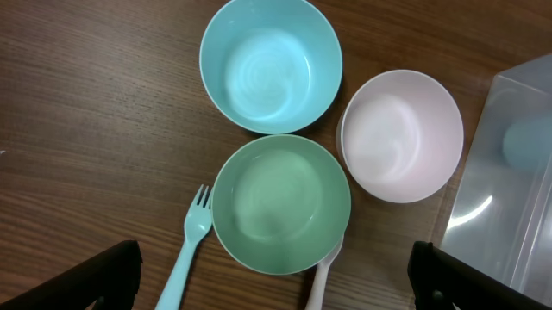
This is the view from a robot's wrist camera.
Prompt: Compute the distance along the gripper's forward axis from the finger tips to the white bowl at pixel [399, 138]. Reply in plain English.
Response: Roughly 20.3 cm ahead of the tips.

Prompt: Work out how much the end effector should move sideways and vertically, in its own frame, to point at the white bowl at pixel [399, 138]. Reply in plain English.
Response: Go 13.1 cm right and 4.1 cm down.

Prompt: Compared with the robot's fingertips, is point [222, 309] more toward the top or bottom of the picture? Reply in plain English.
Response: Point [222, 309] is nearer the bottom of the picture than the robot's fingertips.

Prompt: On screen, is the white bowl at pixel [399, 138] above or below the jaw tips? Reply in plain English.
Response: The white bowl at pixel [399, 138] appears above the jaw tips in the picture.

